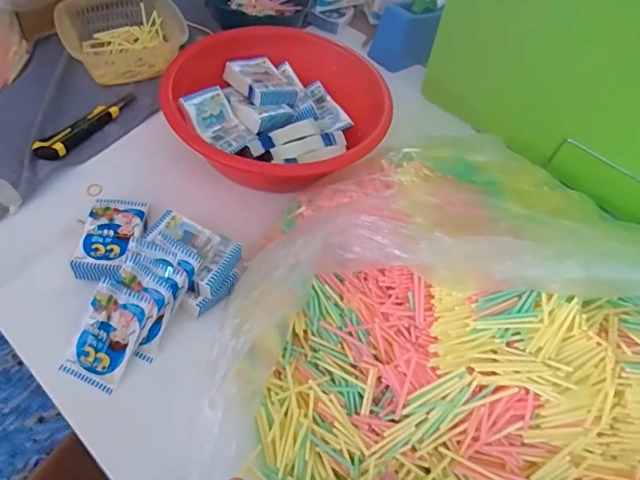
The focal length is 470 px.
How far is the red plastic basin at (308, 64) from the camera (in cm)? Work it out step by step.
Edge pixels: (161, 109), (393, 109)
Real size across the line of sight ≈ 33.9 cm
Size in the image = 393 - 161 = 232 px
Distance = focal length * real size / size in the image = 470 * 33.9 / 232 = 68.7 cm
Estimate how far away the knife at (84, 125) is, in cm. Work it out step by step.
Edge pixels: (33, 155), (135, 96)
Real size across the line of sight ≈ 17.2 cm
Size in the image = sqrt((135 - 33)^2 + (155 - 96)^2) = 118 px
Distance = focal length * real size / size in the image = 470 * 17.2 / 118 = 68.5 cm
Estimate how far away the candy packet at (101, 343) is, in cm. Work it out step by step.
Edge pixels: (131, 290), (86, 382)
Real size across the line of sight ≈ 10.6 cm
Size in the image = sqrt((131 - 86)^2 + (382 - 290)^2) = 102 px
Distance = focal length * real size / size in the image = 470 * 10.6 / 102 = 48.8 cm
